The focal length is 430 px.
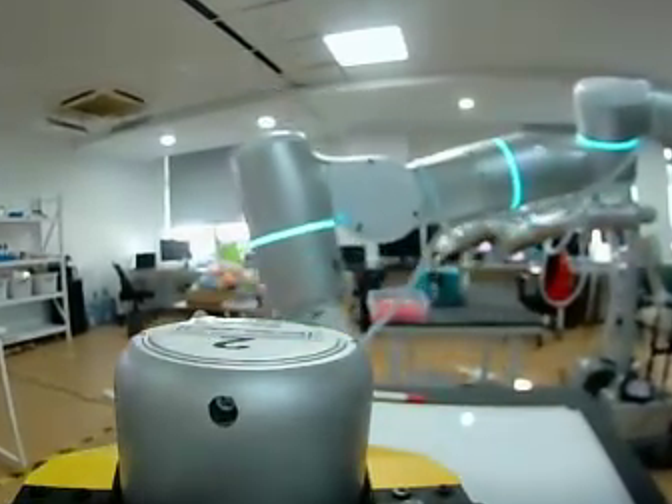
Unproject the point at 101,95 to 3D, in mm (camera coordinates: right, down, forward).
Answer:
(-2191, -1564, 3432)

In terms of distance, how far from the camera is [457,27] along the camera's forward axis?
9.390 feet

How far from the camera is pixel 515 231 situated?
1.67m

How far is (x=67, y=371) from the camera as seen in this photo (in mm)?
2979

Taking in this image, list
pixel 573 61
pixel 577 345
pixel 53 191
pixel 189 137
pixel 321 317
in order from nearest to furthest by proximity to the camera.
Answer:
pixel 321 317, pixel 573 61, pixel 577 345, pixel 53 191, pixel 189 137

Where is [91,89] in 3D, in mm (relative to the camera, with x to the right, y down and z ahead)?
(-2189, -1561, 3238)

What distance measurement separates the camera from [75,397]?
2.47 m

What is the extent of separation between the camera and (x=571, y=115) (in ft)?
14.66

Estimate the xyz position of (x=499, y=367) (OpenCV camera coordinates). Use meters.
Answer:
(1.286, 0.854, 3.024)

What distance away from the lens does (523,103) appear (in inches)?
166.73

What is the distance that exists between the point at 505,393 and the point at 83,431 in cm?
229.6

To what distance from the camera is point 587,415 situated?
64.5 cm

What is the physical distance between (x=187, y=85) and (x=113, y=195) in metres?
2.27

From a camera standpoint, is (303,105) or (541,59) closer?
(541,59)

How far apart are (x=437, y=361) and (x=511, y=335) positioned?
1.77 metres

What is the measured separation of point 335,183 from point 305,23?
2.77m

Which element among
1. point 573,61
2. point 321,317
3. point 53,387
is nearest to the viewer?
point 321,317

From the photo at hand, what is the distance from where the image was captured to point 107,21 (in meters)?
2.23

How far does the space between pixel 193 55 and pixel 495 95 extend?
3.01 m

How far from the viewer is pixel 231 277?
93.25 inches

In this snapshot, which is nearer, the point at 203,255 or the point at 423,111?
the point at 423,111

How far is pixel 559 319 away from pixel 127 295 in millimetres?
5285

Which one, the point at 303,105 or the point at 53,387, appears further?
the point at 303,105
